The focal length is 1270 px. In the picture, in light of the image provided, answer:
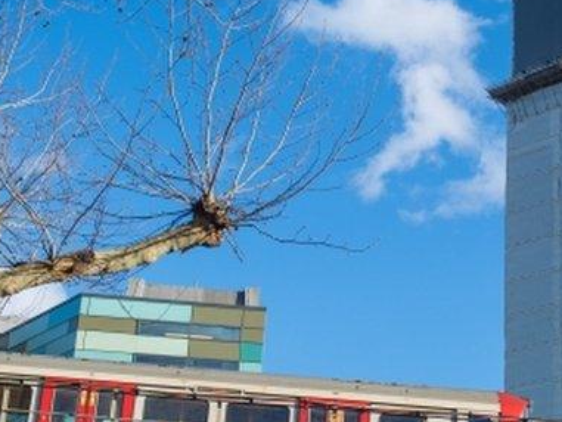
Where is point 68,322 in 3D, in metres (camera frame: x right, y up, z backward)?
(-12.72, -6.71, -78.40)

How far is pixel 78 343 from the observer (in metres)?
76.6

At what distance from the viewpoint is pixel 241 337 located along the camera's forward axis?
79707mm

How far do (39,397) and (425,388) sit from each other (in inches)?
254

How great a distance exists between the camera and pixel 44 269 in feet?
24.8

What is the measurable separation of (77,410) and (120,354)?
56.8 metres

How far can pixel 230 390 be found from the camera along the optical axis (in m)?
21.3

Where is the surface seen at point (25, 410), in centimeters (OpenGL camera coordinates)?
(-397, -313, -2046)

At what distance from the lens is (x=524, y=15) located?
208 ft

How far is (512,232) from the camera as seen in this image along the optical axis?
6246 cm

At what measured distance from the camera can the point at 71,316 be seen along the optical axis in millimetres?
78250

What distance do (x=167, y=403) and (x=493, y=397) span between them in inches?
222

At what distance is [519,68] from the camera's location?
62828mm

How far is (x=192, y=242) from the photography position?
25.4 feet

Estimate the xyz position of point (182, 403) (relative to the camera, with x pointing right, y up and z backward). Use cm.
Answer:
(-159, -314, -2102)
